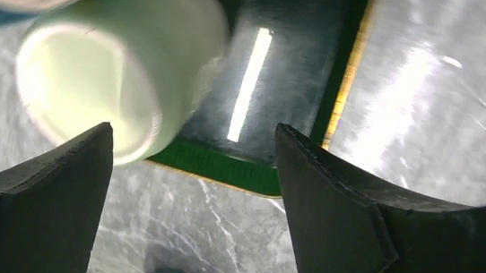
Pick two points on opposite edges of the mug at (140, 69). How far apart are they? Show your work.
Physical size: about 11.7 cm
Opposite edges: (27, 110), (227, 38)
Size in the image = sqrt((227 - 27)^2 + (110 - 38)^2) = 213 px
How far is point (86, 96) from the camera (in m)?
0.150
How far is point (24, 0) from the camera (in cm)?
11.1
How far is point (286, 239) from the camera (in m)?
0.287
